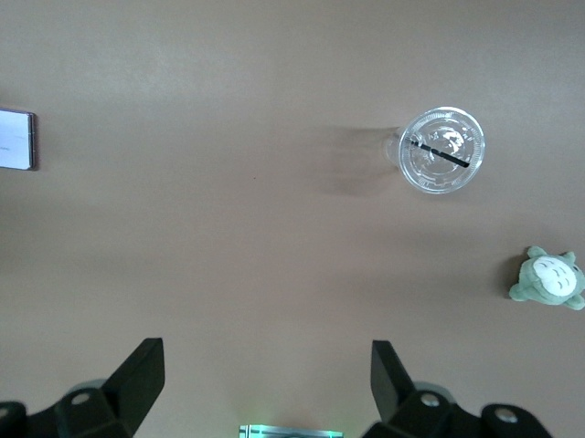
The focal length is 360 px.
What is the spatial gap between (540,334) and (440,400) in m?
0.649

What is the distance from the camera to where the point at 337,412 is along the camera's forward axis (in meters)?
0.648

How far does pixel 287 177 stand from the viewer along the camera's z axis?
1.802 feet

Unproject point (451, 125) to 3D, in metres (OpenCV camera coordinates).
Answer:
(0.175, -0.107, 0.395)

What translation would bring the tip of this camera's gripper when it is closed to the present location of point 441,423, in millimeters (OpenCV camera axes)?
(50, -5, -69)

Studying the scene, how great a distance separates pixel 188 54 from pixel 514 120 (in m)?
0.493

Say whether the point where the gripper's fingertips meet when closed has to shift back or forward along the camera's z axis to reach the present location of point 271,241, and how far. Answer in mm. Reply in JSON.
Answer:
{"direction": "forward", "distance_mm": 409}

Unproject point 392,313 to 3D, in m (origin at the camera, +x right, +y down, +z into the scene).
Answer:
(0.166, 0.158, 0.600)

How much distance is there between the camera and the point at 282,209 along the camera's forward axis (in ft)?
1.840

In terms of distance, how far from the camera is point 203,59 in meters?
0.512

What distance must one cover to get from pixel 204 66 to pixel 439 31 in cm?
34.1

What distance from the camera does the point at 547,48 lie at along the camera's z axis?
1.654ft

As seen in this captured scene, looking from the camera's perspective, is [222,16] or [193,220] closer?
[222,16]

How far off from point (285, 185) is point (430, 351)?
1.268 ft

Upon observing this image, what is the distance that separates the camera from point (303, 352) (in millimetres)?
620

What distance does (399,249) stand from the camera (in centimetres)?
57.5

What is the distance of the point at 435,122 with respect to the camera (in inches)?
15.59

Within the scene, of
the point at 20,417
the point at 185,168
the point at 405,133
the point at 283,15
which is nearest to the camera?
the point at 20,417

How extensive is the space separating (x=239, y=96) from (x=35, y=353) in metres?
0.579

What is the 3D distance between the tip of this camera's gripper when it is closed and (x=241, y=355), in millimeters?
499

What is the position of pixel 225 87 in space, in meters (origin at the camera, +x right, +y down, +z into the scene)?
(-0.102, -0.197, 0.520)

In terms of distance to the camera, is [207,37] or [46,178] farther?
[46,178]

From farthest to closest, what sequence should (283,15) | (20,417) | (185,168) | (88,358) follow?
(88,358), (185,168), (283,15), (20,417)

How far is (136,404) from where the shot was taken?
124mm

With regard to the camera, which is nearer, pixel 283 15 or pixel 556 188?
pixel 283 15

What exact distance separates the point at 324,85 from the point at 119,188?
0.355 metres

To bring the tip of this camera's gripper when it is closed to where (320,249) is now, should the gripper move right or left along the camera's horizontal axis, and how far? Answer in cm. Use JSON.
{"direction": "right", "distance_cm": 5.2}
